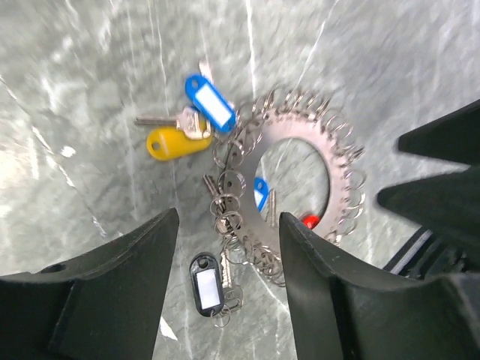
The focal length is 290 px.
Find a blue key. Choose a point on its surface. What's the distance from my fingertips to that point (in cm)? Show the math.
Where the fingertips would meet: pixel (227, 216), depth ~ 14.9 cm
Blue key: pixel (202, 93), depth ~ 21.2 cm
Forward = object depth - fingertip depth = 21.2 - 14.9 = 6.3 cm
Right of the fingertips ~ -2.0 cm
Down from the fingertips ~ -8.2 cm
Total distance = sqrt(forward**2 + right**2 + down**2) = sqrt(6.3**2 + (-2.0)**2 + (-8.2)**2) = 10.5 cm
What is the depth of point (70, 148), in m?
0.178
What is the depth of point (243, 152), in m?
0.237
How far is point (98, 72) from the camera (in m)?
0.184
